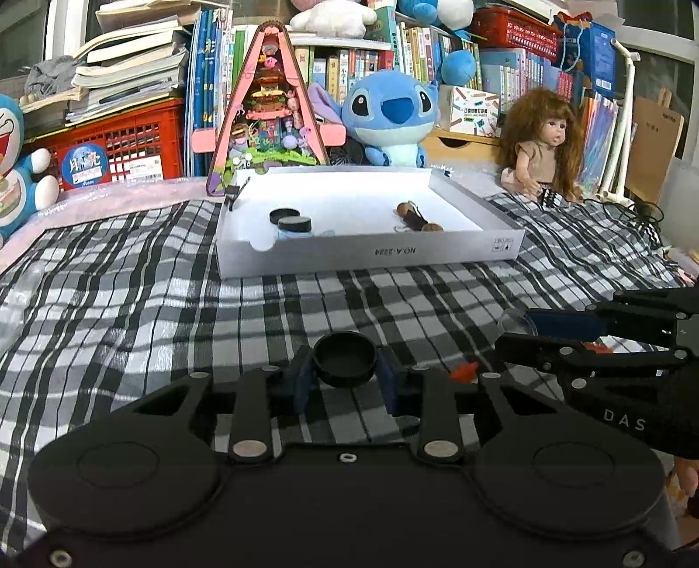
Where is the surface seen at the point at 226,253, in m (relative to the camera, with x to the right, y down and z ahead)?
(-0.092, -0.017, 0.239)

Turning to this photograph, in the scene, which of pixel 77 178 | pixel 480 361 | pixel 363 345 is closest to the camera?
pixel 363 345

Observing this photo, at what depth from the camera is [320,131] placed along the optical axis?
0.450 metres

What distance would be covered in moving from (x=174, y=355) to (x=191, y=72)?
463mm

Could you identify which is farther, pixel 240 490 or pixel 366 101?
pixel 366 101

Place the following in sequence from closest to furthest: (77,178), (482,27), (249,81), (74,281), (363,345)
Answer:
(363,345) < (74,281) < (249,81) < (77,178) < (482,27)

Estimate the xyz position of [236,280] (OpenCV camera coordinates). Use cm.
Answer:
(-8.9, 0.5, 25.1)

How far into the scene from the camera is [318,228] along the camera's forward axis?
337mm

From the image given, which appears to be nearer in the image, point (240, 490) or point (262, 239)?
point (240, 490)

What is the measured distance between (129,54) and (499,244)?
581 mm

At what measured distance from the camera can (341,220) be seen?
0.358m

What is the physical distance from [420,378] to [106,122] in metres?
0.565

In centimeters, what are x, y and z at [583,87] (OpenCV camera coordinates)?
(60.1, -47.8, 56.3)

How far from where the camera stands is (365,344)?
16.3 cm

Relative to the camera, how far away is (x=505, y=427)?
0.062 meters

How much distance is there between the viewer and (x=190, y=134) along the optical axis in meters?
0.461

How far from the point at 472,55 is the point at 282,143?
16.80 inches

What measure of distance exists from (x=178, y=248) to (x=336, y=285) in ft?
0.490

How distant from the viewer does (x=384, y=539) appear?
0.037 m

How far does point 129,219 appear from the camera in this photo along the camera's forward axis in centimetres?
33.6

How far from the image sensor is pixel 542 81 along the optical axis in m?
0.572

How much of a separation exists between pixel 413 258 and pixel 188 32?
19.96 inches

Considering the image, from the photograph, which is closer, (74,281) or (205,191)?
(74,281)
